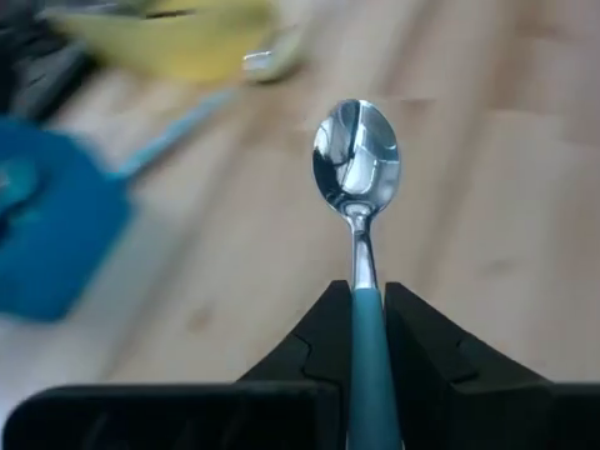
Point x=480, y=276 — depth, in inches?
8.4 inches

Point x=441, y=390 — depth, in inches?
2.5 inches

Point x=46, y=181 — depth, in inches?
14.5 inches

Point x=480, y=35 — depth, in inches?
11.9 inches

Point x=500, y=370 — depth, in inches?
2.3 inches

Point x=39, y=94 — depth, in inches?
16.7 inches

